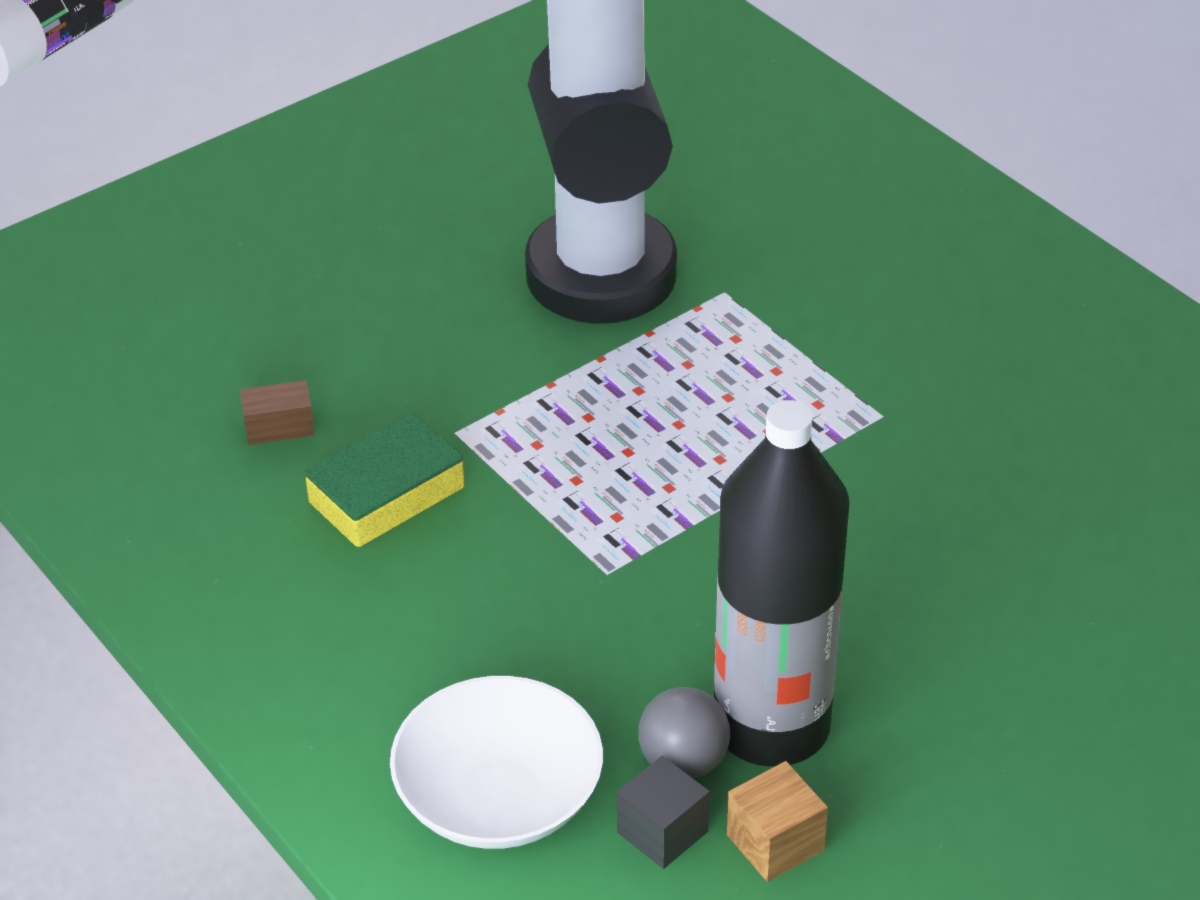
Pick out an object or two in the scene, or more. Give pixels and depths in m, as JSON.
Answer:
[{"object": "bowl", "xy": [496, 761], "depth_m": 1.769}, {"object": "bottle", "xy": [780, 593], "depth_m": 1.639}]

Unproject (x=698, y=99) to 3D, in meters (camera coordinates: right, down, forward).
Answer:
(0.097, -0.346, 2.376)

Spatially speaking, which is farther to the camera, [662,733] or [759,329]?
[759,329]

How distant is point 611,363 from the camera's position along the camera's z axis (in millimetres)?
2093

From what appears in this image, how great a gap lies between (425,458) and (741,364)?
307 millimetres

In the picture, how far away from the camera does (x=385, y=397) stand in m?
2.065

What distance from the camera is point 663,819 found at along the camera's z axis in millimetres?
1676

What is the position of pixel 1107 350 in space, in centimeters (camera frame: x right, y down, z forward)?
(44.3, -8.7, 209.8)

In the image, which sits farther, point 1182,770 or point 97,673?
point 97,673

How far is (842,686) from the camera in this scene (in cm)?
182.3

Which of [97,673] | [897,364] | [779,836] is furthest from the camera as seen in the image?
[97,673]

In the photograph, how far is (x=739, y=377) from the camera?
6.816 feet

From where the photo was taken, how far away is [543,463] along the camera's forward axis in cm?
200.3

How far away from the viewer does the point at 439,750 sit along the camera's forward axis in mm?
1762

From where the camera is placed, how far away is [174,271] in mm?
2192

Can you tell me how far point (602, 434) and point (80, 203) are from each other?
1.932 ft

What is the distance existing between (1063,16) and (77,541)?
2.188 meters

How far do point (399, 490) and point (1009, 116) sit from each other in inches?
70.91
